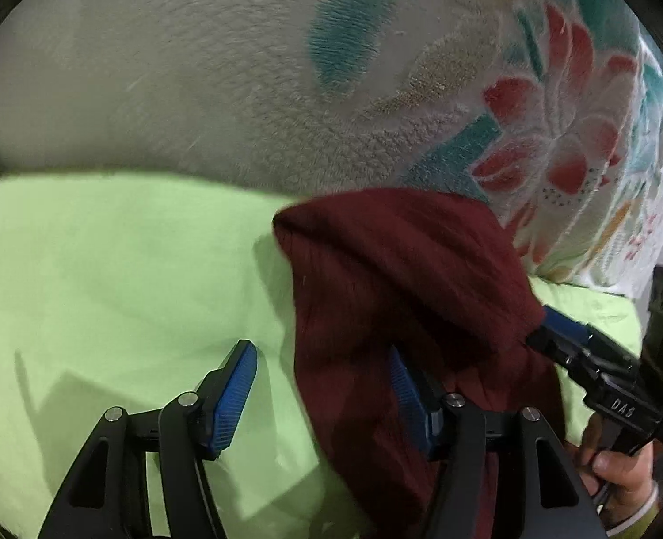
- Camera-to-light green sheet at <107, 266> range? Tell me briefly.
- It's about 10.3 centimeters away.
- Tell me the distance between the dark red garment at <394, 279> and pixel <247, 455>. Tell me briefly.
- Roughly 10.1 centimeters.
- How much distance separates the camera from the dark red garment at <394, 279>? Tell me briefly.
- Around 10.4 centimeters.
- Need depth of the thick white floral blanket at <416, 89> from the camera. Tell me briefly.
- It's about 10.7 centimeters away.
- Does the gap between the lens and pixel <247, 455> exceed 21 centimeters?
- No.
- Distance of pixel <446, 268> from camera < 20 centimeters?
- Yes.
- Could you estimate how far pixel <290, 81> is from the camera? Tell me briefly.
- That's 10.3 centimeters.
